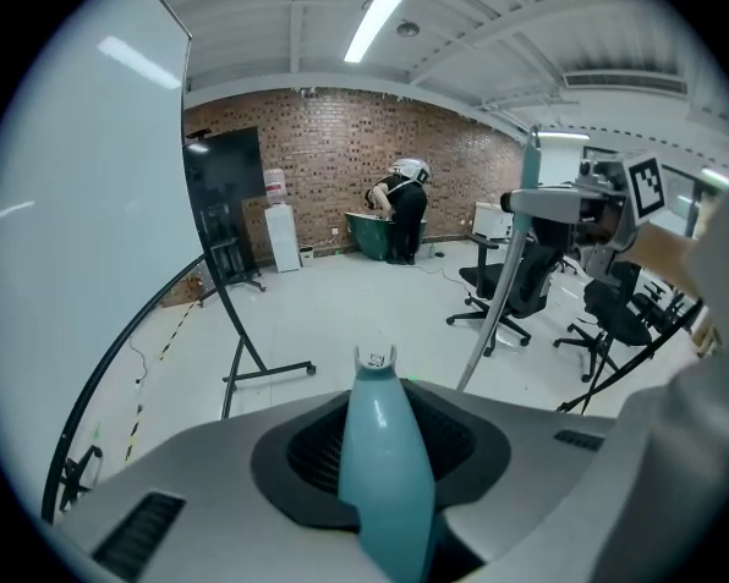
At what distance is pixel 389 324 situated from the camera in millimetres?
1384

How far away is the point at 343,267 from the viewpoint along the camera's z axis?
2.360 metres

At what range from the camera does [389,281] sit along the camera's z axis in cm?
197.9

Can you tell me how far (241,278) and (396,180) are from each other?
2.158 meters

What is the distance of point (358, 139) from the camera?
81.69 inches

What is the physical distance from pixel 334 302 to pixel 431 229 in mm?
2419

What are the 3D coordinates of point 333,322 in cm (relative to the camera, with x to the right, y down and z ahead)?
(-24.9, 24.3, 143.8)

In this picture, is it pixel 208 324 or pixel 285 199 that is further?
pixel 285 199

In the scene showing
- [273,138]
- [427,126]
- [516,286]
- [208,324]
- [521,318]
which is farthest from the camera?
[427,126]

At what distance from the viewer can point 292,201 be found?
223.1 centimetres

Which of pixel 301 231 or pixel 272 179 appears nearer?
pixel 272 179

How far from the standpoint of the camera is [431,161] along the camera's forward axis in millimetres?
2517

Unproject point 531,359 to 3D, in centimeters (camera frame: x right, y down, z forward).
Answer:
(114.1, 47.3, 93.5)

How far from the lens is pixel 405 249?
237.5cm

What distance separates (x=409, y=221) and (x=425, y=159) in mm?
1386

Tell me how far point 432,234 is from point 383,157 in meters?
1.596

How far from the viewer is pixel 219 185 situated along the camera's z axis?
135.4cm
